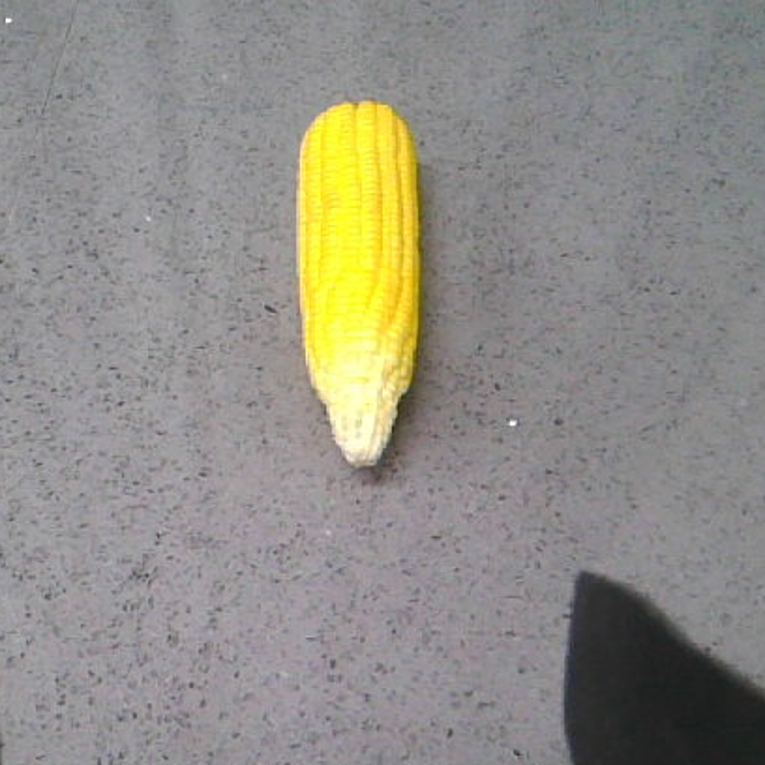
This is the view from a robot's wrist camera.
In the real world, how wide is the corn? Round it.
5cm

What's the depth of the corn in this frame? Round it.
35cm

